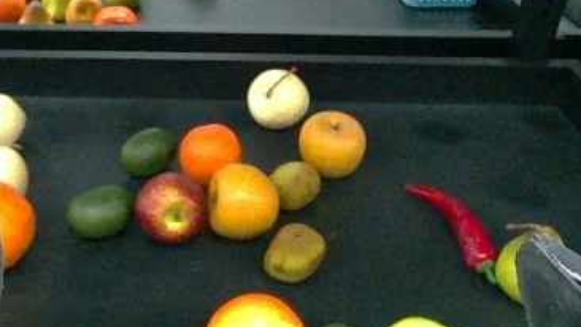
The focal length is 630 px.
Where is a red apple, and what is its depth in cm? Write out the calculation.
Position in the image: (169, 203)
Edge pixels: (135, 207), (207, 207)
Apparent size = 207 - 135 = 72 px
Physical size: about 7.9 cm
Depth = focal length * physical size / apparent size = 630 * 7.9 / 72 = 69.1 cm
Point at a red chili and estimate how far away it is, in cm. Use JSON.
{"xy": [473, 238], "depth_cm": 69.2}
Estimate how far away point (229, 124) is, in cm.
93.7
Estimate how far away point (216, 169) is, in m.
0.769
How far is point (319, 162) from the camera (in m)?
0.802
